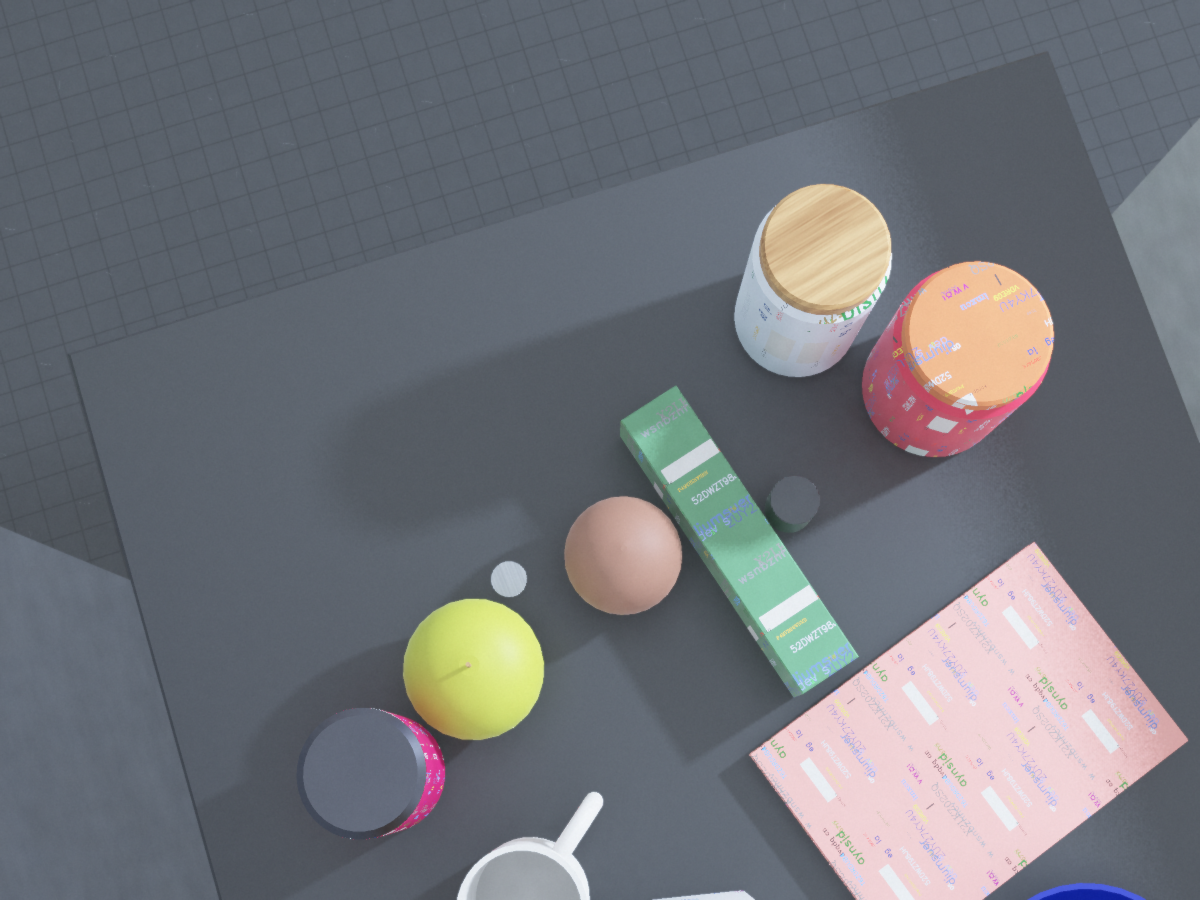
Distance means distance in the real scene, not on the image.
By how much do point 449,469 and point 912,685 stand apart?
0.970 feet

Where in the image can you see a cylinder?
[792, 503]

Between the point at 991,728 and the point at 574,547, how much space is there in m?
0.259

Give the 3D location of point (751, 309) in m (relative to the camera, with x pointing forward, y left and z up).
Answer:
(1.001, -0.084, 0.077)

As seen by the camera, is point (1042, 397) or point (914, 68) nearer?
point (1042, 397)

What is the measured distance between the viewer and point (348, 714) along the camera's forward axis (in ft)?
3.037

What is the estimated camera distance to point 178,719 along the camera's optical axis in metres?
1.045

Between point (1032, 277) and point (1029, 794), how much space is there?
306 millimetres

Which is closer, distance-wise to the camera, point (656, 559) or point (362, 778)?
point (362, 778)

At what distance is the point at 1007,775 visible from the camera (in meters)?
1.025

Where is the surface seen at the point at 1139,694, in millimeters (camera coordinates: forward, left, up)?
(1033, -307, -139)

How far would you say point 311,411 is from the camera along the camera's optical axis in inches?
42.38

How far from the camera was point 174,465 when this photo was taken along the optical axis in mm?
1071

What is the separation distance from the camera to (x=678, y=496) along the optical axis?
1019 mm

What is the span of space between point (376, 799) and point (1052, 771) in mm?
384

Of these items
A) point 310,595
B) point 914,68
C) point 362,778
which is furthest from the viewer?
point 914,68

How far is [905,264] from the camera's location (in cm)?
109.2

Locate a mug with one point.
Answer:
(535, 867)

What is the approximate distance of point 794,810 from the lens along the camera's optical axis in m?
1.022
